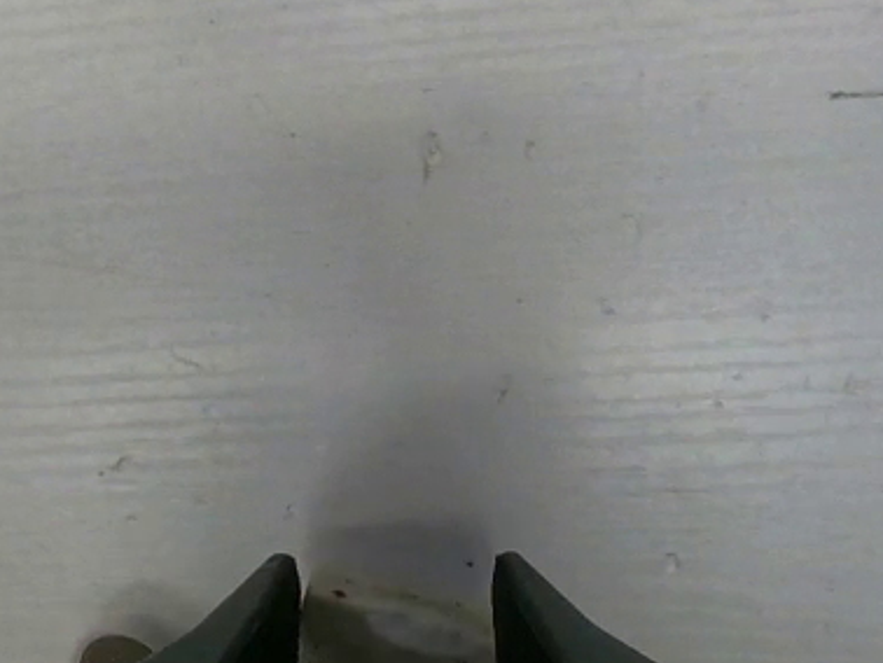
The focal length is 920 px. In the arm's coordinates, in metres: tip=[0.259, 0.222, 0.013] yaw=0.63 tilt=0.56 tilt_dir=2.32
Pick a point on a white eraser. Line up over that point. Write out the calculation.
White eraser: pixel (391, 643)
Spot straight below the gripper: (399, 541)
Offset right in the image ≈ 0.000 m
Offset up in the image ≈ -0.012 m
Image right, in the arm's axes = (cos(yaw), sin(yaw)) = (cos(0.63), sin(0.63)) = (0.808, 0.589)
Image up, in the arm's axes = (-sin(yaw), cos(yaw)) = (-0.589, 0.808)
Move = offset right × image right + offset up × image up = 0.000 × (0.808, 0.589) + (-0.012) × (-0.589, 0.808) = (0.007, -0.010) m
Target = tip + move = (0.259, 0.222) + (0.007, -0.010) = (0.266, 0.212) m
Length of the move = √(0.007² + (-0.010)²) = 0.012 m
Lined up before moving (within 0.02 m)? 0.012 < 0.02, so yes
